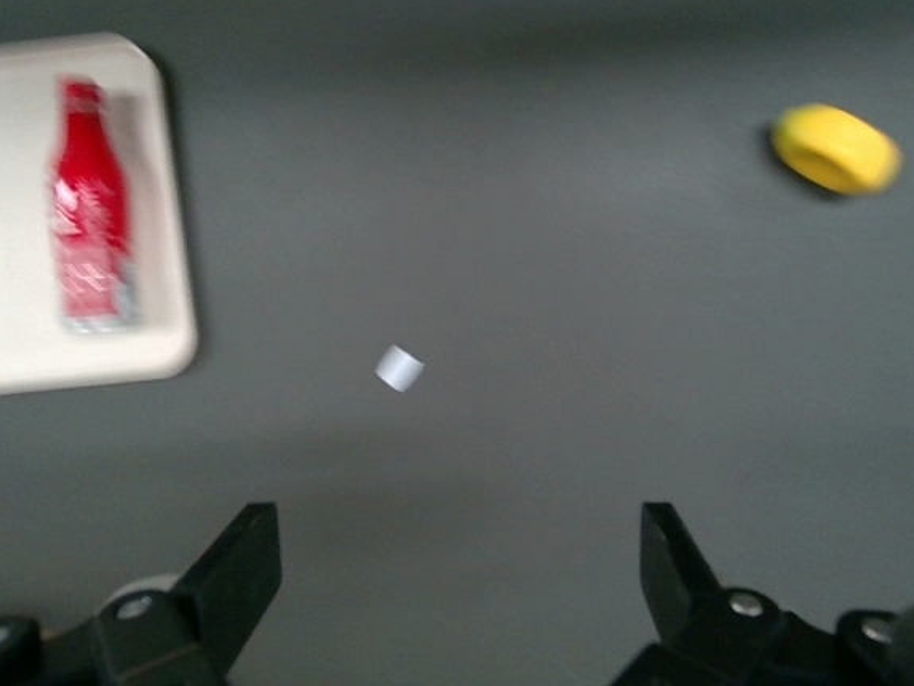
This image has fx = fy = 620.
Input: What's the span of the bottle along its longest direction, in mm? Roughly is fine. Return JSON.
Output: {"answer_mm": 201}
